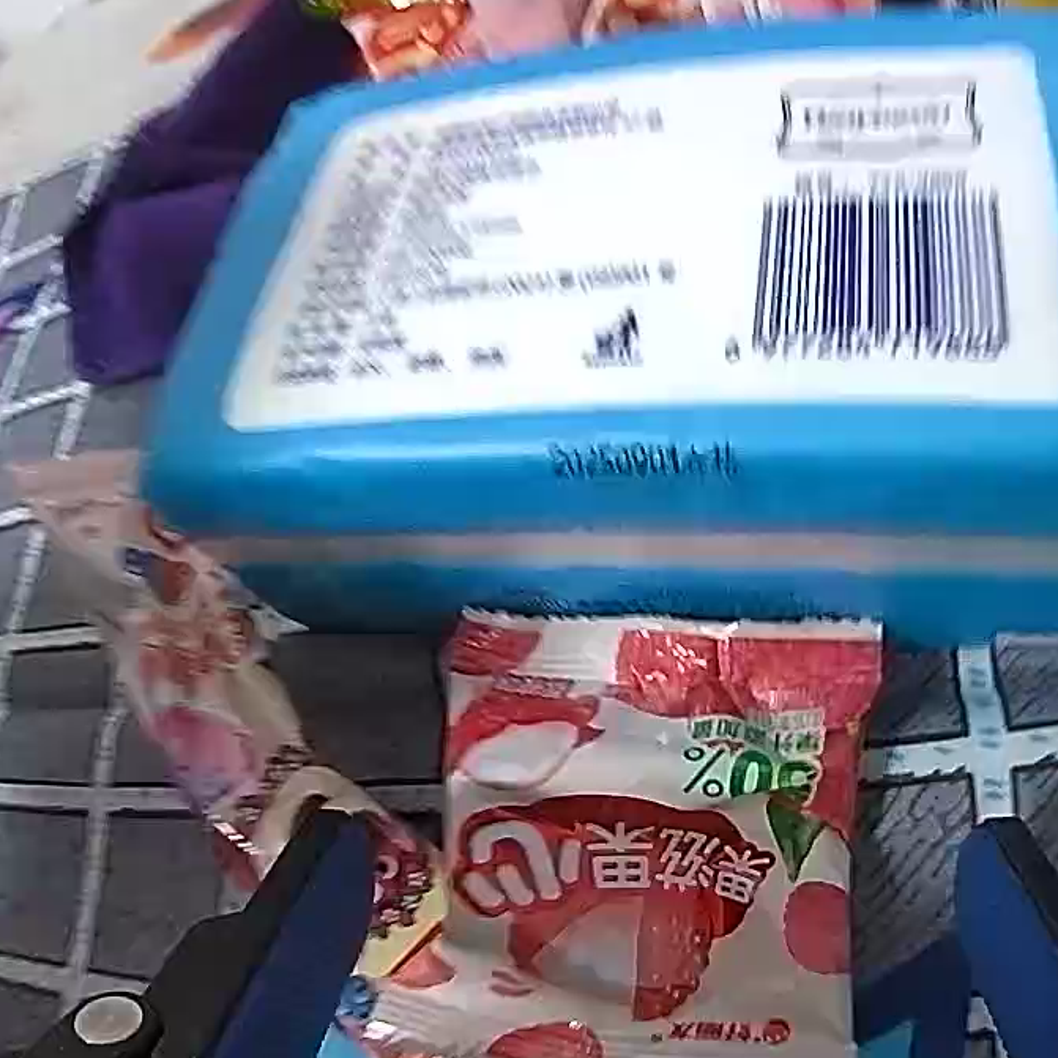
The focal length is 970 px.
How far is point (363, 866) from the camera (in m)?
0.105
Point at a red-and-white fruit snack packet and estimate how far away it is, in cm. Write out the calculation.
Pixel: (653, 860)
Edge pixels: (441, 844), (852, 869)
Apparent size = √((852 - 441)² + (869 - 844)²) = 412 px
Real size ≈ 5.7 cm
Distance from the camera = focal length × real size / apparent size = 970 × 5.7 / 412 = 13.4 cm
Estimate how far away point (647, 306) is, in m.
0.116
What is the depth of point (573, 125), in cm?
13.4
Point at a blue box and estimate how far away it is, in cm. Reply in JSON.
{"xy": [708, 324], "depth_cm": 11.3}
